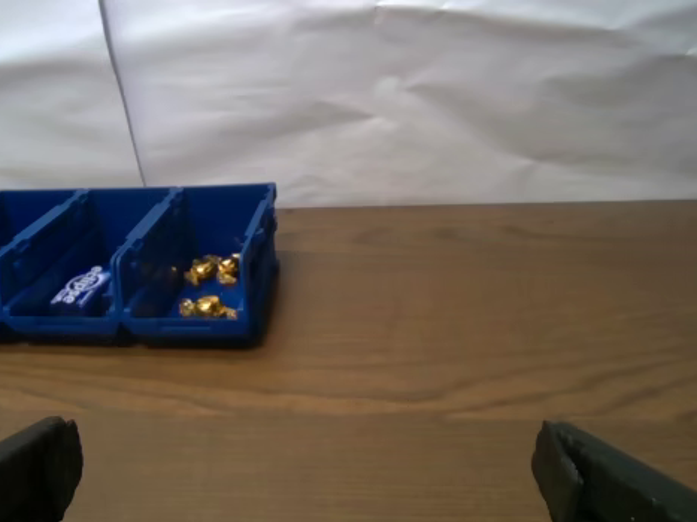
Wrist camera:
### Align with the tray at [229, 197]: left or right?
It's left for the tray at [229, 197].

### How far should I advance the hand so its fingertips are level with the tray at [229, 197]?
Roughly 14.4 inches ahead of the tips.

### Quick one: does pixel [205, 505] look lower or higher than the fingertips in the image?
In the image, pixel [205, 505] appears lower than the fingertips.

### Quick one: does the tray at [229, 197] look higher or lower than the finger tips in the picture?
In the picture, the tray at [229, 197] appears higher than the finger tips.

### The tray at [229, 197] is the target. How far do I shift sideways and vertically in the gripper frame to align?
The gripper should go 3.4 inches to the left and 3.2 inches down.

